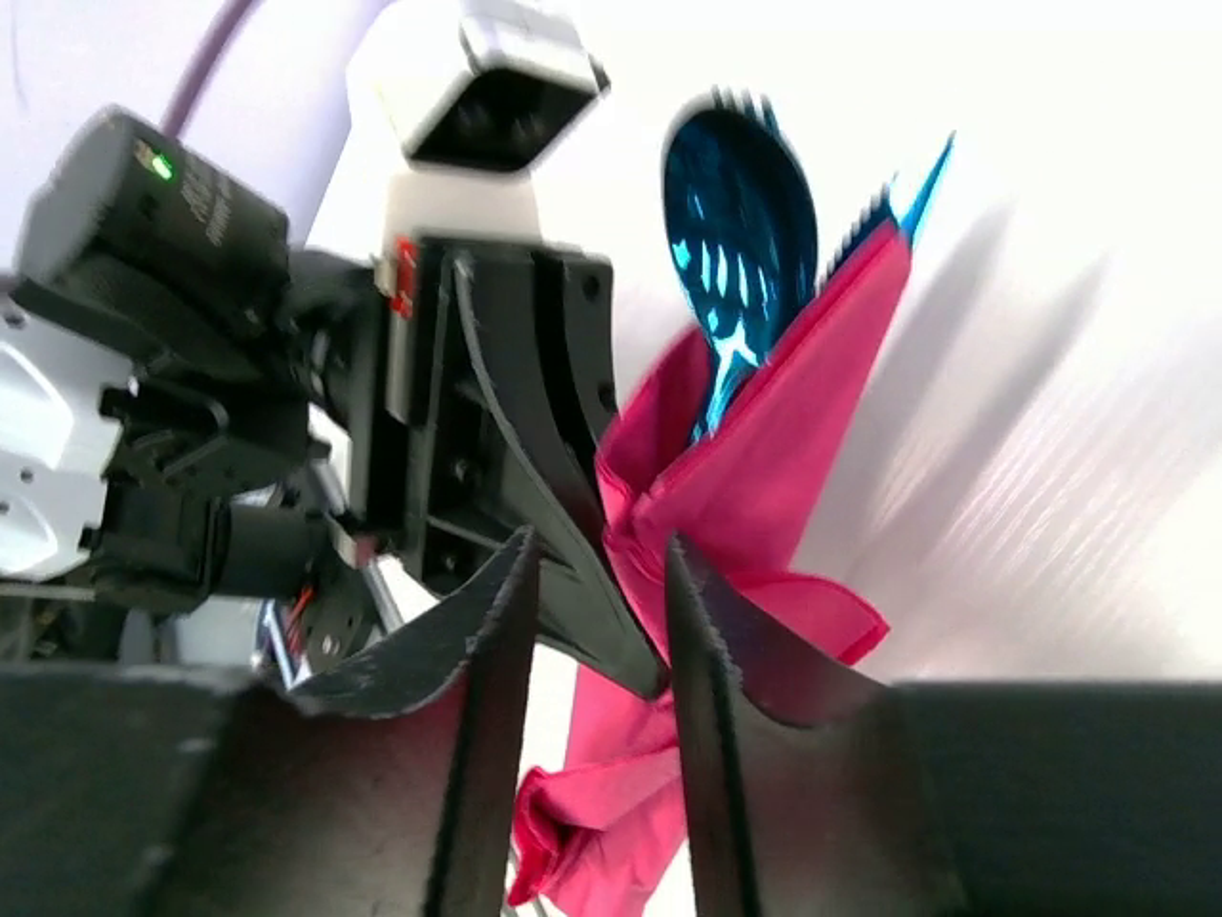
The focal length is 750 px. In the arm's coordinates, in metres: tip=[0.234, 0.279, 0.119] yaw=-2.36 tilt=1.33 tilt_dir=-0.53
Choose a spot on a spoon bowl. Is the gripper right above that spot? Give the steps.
Spoon bowl: at (739, 201)
Spot straight below the gripper: (653, 559)
Gap right in the picture ≈ 0.041 m
Gap up in the picture ≈ 0.060 m
Picture right, in the arm's axes = (cos(yaw), sin(yaw)) = (cos(-2.36), sin(-2.36)) = (-0.710, -0.704)
Picture up, in the arm's axes = (-sin(yaw), cos(yaw)) = (0.704, -0.710)
Move = gap right * picture right + gap up * picture up = 0.041 * (-0.710, -0.704) + 0.060 * (0.704, -0.710) = (0.013, -0.071) m
Target = tip + move = (0.234, 0.279) + (0.013, -0.071) = (0.247, 0.208) m
Length of the move = sqrt(0.013^2 + (-0.071)^2) = 0.072 m
Lined up (within 0.02 m)? 0.072 >= 0.02, so no
